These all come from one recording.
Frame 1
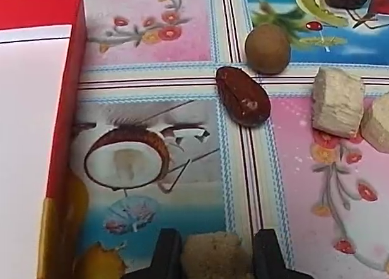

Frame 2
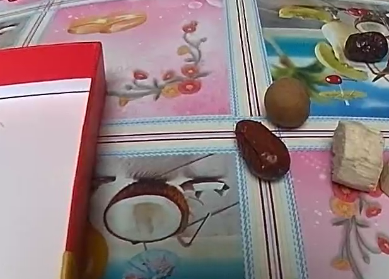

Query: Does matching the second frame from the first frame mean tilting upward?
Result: Yes
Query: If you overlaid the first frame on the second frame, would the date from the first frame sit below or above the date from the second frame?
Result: Above
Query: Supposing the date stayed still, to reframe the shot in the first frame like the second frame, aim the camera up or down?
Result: Up
